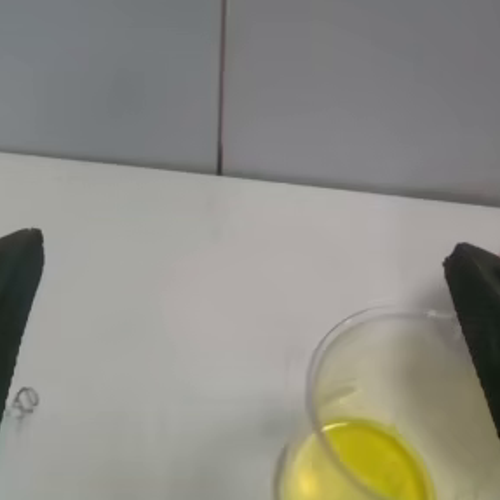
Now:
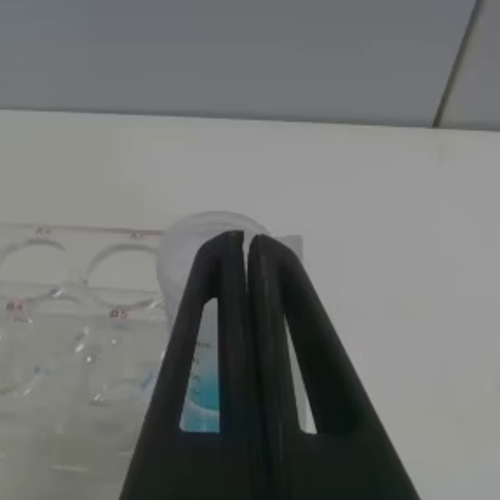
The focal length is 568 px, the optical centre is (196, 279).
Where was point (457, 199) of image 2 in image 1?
[202, 248]
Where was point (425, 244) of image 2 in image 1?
[155, 290]
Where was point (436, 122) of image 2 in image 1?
[219, 169]
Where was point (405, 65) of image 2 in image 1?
[174, 120]
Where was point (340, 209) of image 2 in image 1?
[95, 251]
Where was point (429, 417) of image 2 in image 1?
[86, 448]
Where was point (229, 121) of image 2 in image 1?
[35, 156]
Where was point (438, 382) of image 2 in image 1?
[108, 418]
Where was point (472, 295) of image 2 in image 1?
[174, 341]
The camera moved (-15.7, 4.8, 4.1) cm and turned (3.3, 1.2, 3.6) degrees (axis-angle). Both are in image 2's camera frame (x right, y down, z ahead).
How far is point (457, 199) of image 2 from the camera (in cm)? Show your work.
Match in image 1: (202, 248)
Lens distortion: small
With the camera's turn undone = (202, 248) rotated by (-3.3, -1.2, -3.6) degrees = (189, 281)
Disparity in x = 189 - 457 = -268 px
Pixels from centre = 189 - 196 = -7 px
Depth = (focal length * move right - pixels from centre * move ahead) / disparity = (568 * (-15.7) - (-7) * 4.1) / (-268) = (-8917.6 - (-28.7)) / (-268) = -8888.9 / (-268) = 33.2 cm
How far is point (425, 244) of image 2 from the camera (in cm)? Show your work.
Match in image 1: (155, 290)
Lens distortion: small
With the camera's turn undone = (155, 290) rotated by (-3.3, -1.2, -3.6) degrees = (145, 326)
Disparity in x = 145 - 425 = -280 px
Pixels from centre = 145 - 196 = -51 px
Depth = (focal length * move right - pixels from centre * move ahead) / disparity = (568 * (-15.7) - (-51) * 4.1) / (-280) = (-8917.6 - (-209.1)) / (-280) = -8708.5 / (-280) = 31.1 cm
